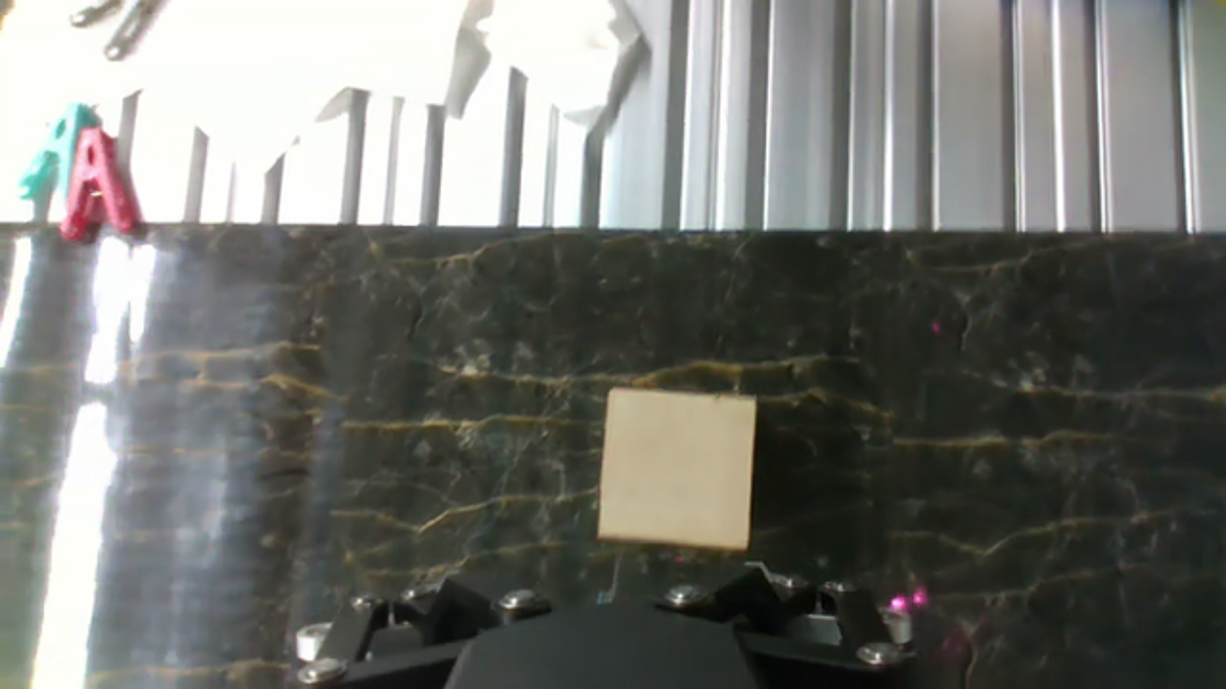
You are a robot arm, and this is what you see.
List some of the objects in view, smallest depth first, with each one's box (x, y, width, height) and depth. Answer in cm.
1. beige square block: [598, 389, 159, 160], 34.7 cm
2. red plastic clip: [61, 128, 77, 113], 43.4 cm
3. teal plastic clip: [19, 103, 81, 96], 44.1 cm

